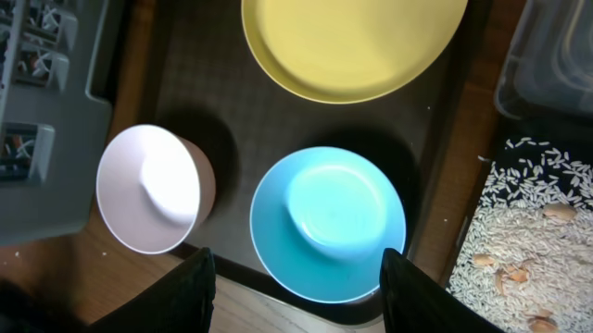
If I'm looking through this camera, how far away is the light-blue bowl @ x=328, y=218?

26.7cm

Estimate the distance from the fingertips to the rice @ x=513, y=234.

21.6cm

quick check: the light-blue bowl @ x=328, y=218 left or right of the tool tip

right

